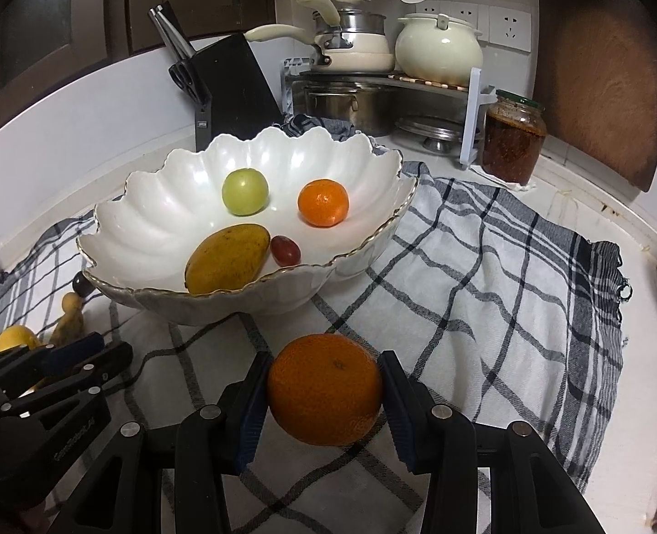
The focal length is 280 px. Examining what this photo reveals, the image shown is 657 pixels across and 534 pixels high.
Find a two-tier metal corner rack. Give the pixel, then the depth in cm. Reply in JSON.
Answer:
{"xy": [389, 82], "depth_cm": 38.1}

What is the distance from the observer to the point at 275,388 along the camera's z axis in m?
0.093

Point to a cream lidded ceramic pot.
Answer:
[440,50]

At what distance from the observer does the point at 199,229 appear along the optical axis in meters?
0.265

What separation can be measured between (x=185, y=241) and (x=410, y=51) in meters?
0.450

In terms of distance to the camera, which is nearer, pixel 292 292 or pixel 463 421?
pixel 463 421

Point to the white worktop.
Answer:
(647, 335)

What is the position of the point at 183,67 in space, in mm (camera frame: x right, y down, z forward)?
(-233, -330, 328)

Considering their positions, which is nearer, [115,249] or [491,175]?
[115,249]

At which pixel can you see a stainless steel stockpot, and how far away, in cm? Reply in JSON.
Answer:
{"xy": [348, 105], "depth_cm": 46.0}

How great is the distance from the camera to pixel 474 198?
29.7cm

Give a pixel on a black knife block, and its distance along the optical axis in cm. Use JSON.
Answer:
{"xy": [234, 91], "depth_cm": 39.7}

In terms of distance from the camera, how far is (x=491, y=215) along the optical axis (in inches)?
11.11

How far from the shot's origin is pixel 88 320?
0.599 feet

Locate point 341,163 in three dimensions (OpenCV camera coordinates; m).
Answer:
(0.014, -0.114, 0.295)

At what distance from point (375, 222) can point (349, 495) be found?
0.188 m

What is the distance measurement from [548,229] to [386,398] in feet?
1.047

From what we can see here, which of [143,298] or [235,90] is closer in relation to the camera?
[143,298]

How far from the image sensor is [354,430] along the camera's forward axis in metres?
0.086

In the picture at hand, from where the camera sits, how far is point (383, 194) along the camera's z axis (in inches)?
9.14

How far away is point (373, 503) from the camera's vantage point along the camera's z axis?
0.098 metres

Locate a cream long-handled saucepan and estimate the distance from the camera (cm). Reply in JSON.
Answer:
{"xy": [348, 55], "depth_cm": 40.9}

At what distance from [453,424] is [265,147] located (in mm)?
339
